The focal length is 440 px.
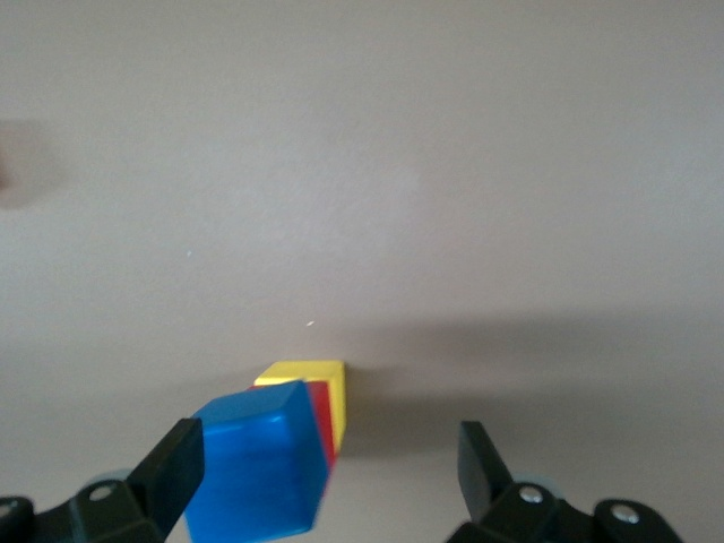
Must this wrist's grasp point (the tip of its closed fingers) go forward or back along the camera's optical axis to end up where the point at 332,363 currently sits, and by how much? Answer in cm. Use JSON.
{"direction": "forward", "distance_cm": 14.3}

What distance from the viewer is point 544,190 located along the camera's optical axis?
30.0 centimetres

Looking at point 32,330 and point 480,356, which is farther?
point 32,330

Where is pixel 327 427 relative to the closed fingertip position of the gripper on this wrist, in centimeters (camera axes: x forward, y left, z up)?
(7.7, 1.0, -2.5)

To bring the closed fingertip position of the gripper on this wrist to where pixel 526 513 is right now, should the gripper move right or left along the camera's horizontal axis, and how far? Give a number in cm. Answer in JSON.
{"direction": "right", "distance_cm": 4.7}

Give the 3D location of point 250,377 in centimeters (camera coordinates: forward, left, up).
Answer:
(31.7, 8.3, -7.6)

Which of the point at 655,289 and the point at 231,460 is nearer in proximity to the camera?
the point at 231,460

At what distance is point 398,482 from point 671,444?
0.627 feet

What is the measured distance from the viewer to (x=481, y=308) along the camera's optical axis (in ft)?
1.002

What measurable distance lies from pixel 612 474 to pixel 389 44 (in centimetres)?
33.8

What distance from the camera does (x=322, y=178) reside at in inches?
12.17

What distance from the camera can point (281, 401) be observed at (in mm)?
182

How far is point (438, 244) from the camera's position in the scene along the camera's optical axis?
1.004 ft

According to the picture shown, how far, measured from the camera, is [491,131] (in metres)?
0.301

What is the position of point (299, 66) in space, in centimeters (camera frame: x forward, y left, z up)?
(30.7, 4.6, 14.6)

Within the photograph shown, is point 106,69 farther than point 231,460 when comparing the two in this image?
Yes

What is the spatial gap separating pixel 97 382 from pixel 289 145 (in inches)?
8.94

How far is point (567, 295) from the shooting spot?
0.301 meters

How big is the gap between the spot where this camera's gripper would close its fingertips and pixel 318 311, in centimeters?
15.4

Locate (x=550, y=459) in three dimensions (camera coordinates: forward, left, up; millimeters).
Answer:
(306, -130, -131)

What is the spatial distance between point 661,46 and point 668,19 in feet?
0.059

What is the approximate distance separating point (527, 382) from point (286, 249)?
0.194 meters

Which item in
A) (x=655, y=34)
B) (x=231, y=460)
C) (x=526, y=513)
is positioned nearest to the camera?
(x=526, y=513)

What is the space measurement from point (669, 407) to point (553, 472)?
9.1 centimetres

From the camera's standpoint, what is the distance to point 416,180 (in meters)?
0.305

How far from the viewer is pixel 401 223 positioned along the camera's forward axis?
30.7cm

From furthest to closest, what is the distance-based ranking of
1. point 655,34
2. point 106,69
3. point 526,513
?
point 106,69
point 655,34
point 526,513
